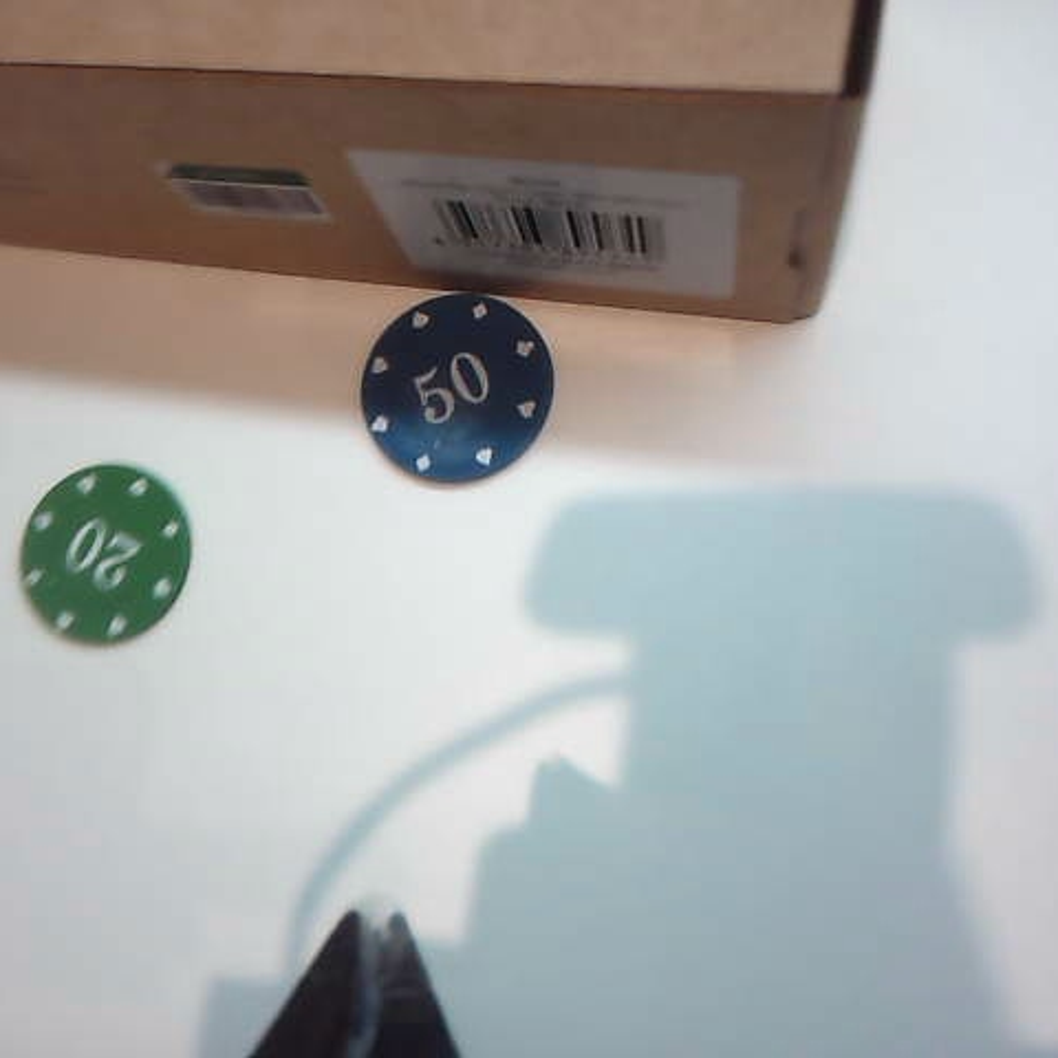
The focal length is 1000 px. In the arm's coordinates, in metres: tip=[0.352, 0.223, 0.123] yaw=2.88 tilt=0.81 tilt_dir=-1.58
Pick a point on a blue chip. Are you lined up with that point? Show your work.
Blue chip: pixel (457, 384)
Spot straight below the gripper: (546, 842)
Gap right in the image ≈ -0.017 m
Gap up in the image ≈ 0.086 m
Image right, in the arm's axes = (cos(yaw), sin(yaw)) = (cos(2.88), sin(2.88)) = (-0.966, 0.259)
Image up, in the arm's axes = (-sin(yaw), cos(yaw)) = (-0.259, -0.966)
Move = gap right * image right + gap up * image up = -0.017 * (-0.966, 0.259) + 0.086 * (-0.259, -0.966) = (-0.006, -0.087) m
New position = tip + move = (0.352, 0.223) + (-0.006, -0.087) = (0.346, 0.136) m
Length of the move = sqrt((-0.006)^2 + (-0.087)^2) = 0.087 m
Lined up (within 0.02 m)? 0.087 >= 0.02, so no
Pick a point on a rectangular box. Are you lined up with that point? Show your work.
Rectangular box: pixel (633, 153)
Spot straight below the gripper: (546, 842)
Gap right in the image ≈ 0.024 m
Gap up in the image ≈ 0.096 m
Image right, in the arm's axes = (cos(yaw), sin(yaw)) = (cos(2.88), sin(2.88)) = (-0.966, 0.259)
Image up, in the arm's axes = (-sin(yaw), cos(yaw)) = (-0.259, -0.966)
Move = gap right * image right + gap up * image up = 0.024 * (-0.966, 0.259) + 0.096 * (-0.259, -0.966) = (-0.048, -0.087) m
New position = tip + move = (0.352, 0.223) + (-0.048, -0.087) = (0.304, 0.136) m
Length of the move = sqrt((-0.048)^2 + (-0.087)^2) = 0.099 m
Lined up (within 0.02 m)? 0.099 >= 0.02, so no
